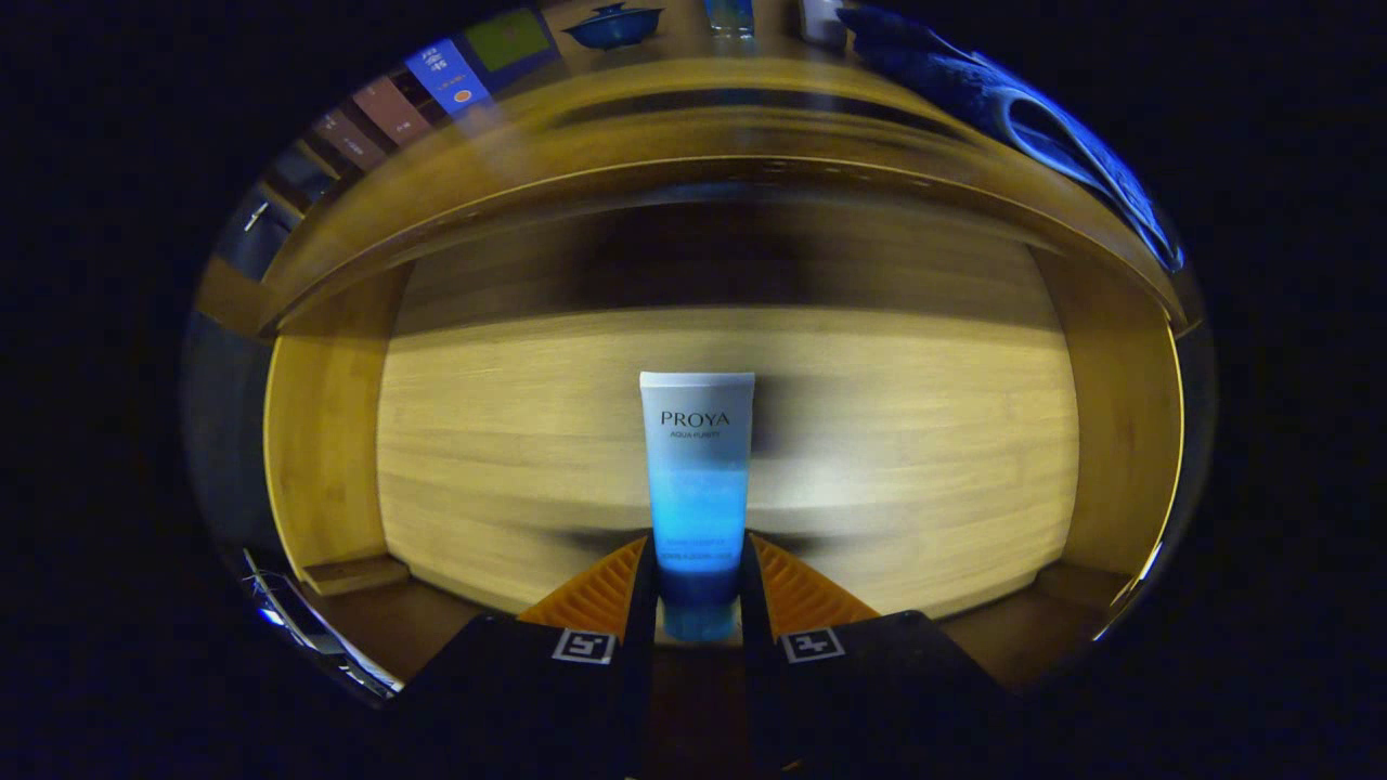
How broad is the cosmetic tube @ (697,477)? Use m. About 0.031 m.
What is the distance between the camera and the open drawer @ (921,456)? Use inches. Somewhere near 5.0 in.
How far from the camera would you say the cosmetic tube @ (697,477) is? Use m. I'd estimate 0.105 m.
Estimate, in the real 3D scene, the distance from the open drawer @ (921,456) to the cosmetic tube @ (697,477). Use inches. roughly 3.7 in
